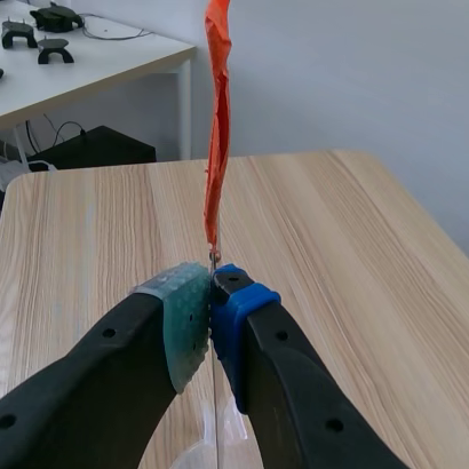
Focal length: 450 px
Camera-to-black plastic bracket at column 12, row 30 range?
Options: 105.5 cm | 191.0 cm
105.5 cm
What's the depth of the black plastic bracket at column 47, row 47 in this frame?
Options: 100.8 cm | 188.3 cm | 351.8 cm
100.8 cm
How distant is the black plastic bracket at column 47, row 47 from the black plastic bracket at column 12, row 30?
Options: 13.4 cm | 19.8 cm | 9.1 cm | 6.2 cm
13.4 cm
